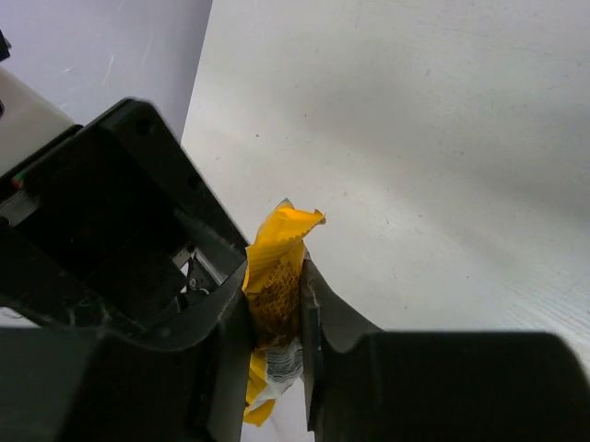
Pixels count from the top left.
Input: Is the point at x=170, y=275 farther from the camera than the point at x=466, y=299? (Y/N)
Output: N.
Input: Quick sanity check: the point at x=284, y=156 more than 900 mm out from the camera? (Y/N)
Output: N.
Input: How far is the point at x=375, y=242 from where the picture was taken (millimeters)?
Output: 392 mm.
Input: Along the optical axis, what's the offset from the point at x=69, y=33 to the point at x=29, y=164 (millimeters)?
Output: -446 mm.
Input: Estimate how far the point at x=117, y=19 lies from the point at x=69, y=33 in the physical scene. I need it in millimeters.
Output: 81 mm.
